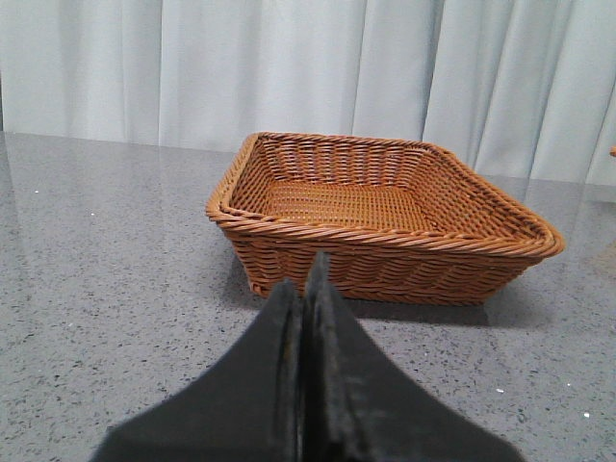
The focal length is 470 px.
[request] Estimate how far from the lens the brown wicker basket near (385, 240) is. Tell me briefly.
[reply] I'd say 29.1 centimetres.
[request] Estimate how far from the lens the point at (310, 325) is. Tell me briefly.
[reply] I'd say 10.3 centimetres.
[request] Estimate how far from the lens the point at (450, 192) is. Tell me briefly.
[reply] I'd say 48.6 centimetres.
